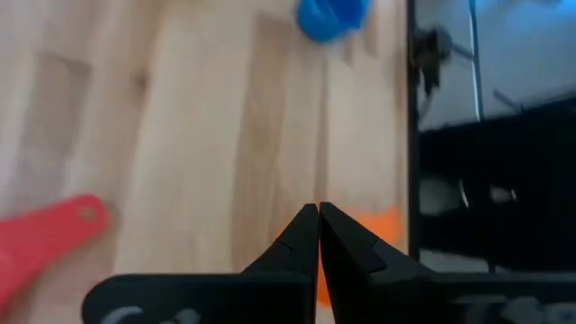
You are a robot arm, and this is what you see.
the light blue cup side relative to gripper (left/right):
right
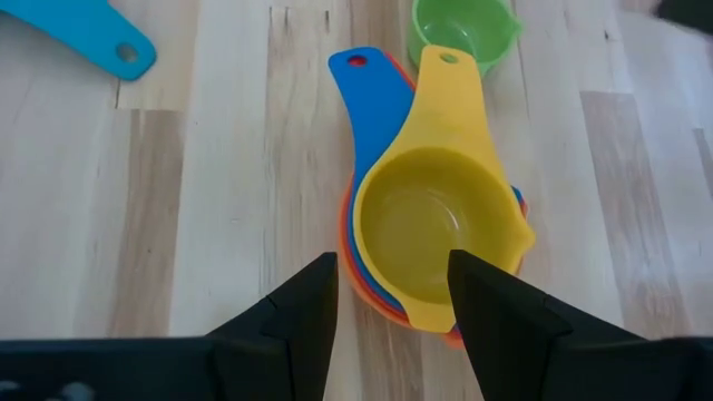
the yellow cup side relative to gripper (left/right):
right
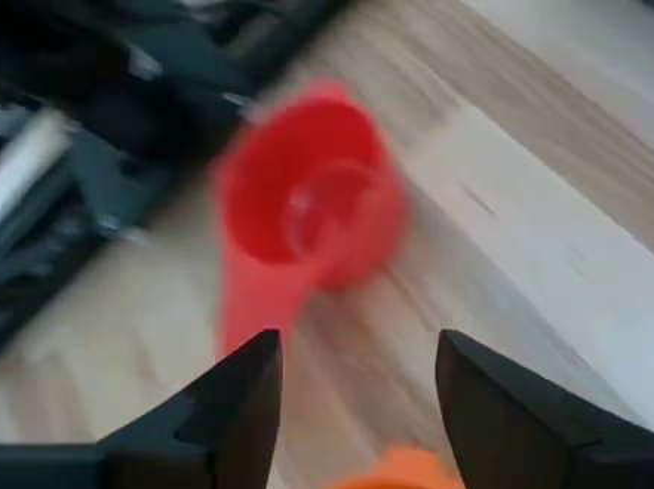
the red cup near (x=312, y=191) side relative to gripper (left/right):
left
